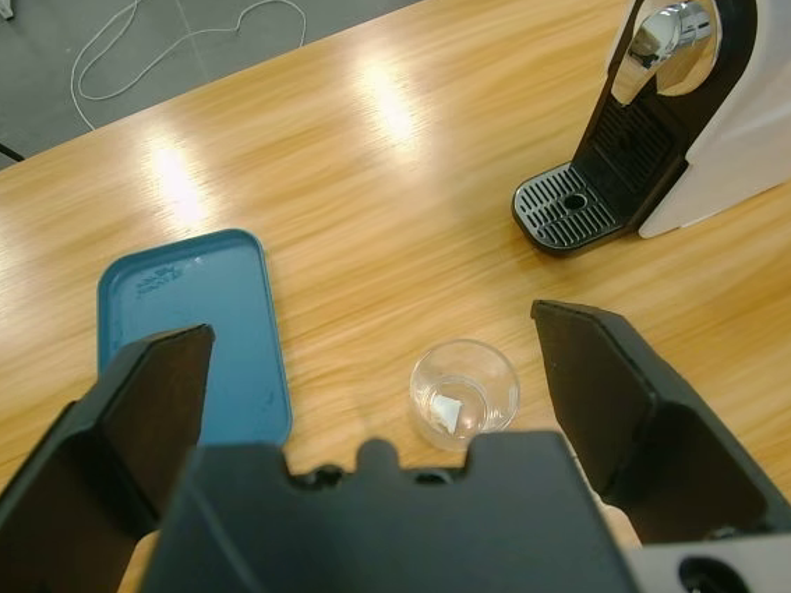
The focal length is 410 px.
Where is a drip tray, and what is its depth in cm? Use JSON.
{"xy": [561, 212], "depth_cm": 37.7}
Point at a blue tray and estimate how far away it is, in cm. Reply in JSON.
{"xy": [211, 278], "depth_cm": 41.6}
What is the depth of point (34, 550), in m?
0.061
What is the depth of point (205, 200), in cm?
45.2
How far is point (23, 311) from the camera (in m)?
0.428
